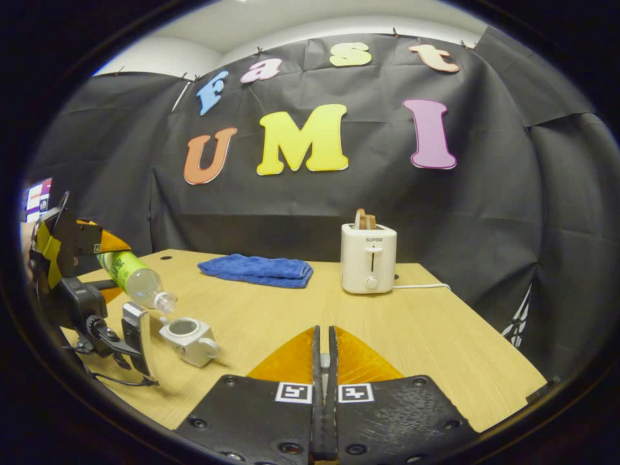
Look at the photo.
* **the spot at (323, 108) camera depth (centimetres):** 63.6
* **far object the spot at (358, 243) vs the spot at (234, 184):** spot at (234, 184)
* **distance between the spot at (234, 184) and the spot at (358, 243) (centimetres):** 59.2
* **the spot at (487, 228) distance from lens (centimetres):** 48.7
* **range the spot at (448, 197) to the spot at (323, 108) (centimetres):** 57.2
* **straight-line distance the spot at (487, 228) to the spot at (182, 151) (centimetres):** 140.5
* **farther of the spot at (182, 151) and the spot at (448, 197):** spot at (182, 151)
